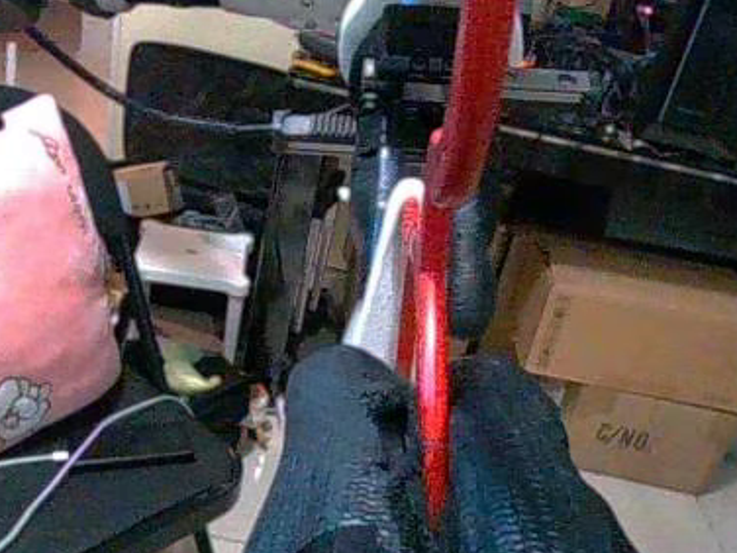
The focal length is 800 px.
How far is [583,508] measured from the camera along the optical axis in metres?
0.07

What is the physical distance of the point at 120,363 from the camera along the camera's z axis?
995mm

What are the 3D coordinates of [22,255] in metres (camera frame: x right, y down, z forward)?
(-0.377, -0.022, 0.840)

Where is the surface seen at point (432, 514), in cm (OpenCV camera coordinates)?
(0.5, 2.1, 6.8)

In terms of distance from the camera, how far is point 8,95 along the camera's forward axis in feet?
2.97

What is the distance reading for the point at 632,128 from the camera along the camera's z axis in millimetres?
1344

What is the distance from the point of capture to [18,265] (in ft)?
2.74

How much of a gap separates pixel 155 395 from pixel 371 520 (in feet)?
3.23

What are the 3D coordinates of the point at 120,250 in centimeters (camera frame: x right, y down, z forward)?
(-32.0, -3.4, 100.0)

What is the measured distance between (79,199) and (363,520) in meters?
0.91

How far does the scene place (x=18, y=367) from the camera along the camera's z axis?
0.85 meters

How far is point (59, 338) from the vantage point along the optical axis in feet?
2.88

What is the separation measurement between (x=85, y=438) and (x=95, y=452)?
0.095ft

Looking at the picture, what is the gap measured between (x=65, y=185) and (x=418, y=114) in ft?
2.36

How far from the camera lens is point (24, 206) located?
84.3cm

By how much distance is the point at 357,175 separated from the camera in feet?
0.85

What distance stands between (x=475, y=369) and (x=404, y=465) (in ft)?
0.06
